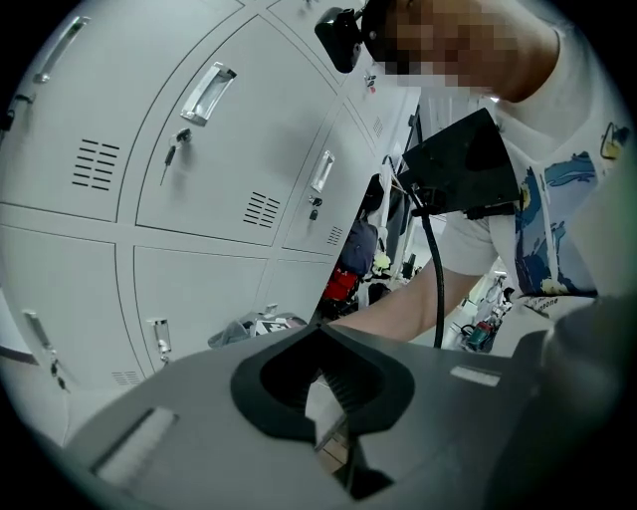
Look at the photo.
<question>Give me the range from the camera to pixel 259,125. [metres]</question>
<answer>0.202</answer>
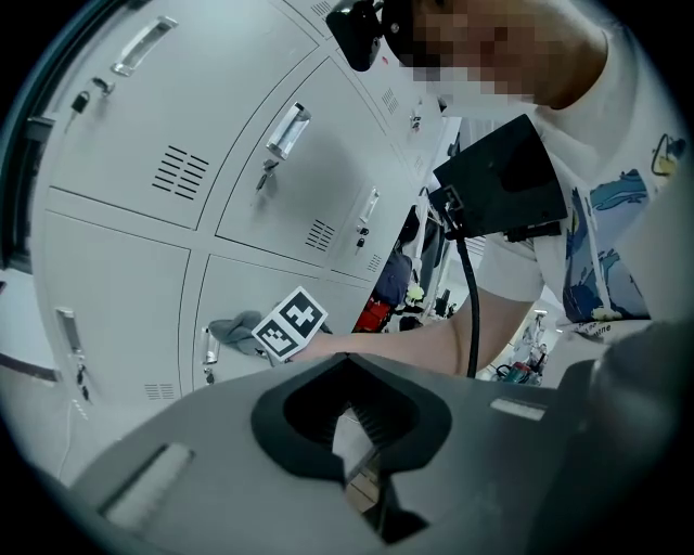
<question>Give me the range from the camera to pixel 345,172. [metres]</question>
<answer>0.342</answer>
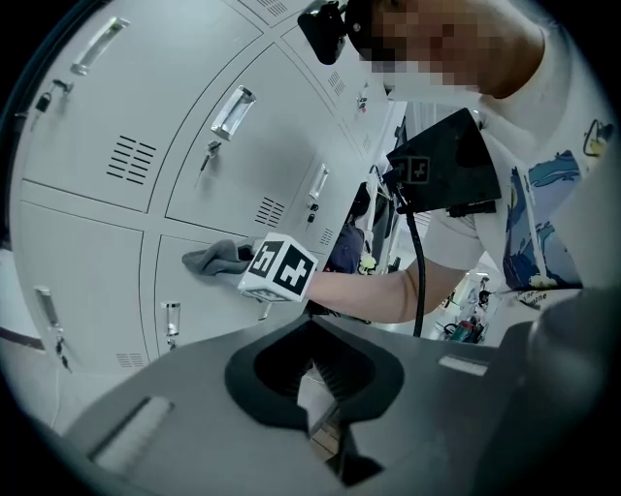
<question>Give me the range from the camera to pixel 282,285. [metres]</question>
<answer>0.169</answer>
